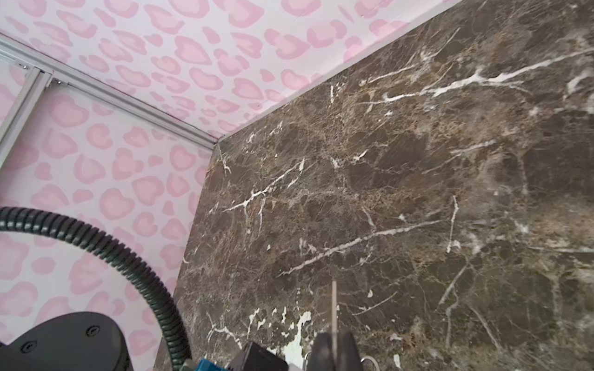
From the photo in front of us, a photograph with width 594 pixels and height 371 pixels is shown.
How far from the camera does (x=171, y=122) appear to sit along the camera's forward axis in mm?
891

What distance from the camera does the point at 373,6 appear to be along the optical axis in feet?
1.504

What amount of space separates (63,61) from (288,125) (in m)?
0.538

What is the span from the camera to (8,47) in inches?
27.91

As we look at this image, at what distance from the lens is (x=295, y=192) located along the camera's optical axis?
53.6 cm

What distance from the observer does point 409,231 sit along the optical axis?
0.339m

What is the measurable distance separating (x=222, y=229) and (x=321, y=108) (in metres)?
0.332

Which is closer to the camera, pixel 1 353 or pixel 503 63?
pixel 1 353

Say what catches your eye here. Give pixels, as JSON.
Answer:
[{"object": "thin metal key blade", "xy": [334, 307]}]

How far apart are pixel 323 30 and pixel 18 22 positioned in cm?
60.5

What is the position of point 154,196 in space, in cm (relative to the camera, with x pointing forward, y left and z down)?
(87.2, 36.8, 2.6)

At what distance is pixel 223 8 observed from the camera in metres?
0.531

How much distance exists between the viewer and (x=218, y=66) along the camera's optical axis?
2.189 ft

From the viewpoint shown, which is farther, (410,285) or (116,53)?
(116,53)

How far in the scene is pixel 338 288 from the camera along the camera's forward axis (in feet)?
1.300

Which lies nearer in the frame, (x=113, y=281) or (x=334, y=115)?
(x=334, y=115)

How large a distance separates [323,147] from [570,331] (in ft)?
1.235

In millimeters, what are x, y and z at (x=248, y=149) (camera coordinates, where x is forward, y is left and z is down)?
(733, 107, -79)
